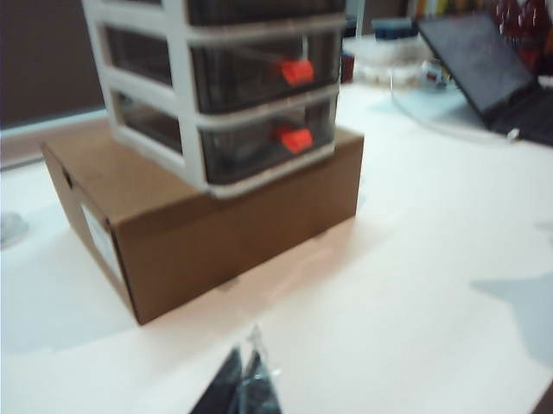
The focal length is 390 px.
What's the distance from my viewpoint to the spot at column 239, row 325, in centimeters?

28.6 centimeters

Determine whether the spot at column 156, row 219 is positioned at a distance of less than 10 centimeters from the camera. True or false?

False

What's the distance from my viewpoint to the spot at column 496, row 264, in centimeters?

34.5 centimeters

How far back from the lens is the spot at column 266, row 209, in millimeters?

320 millimeters

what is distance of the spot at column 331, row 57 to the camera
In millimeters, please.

280 millimeters

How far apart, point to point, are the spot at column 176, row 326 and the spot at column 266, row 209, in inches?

4.4 inches

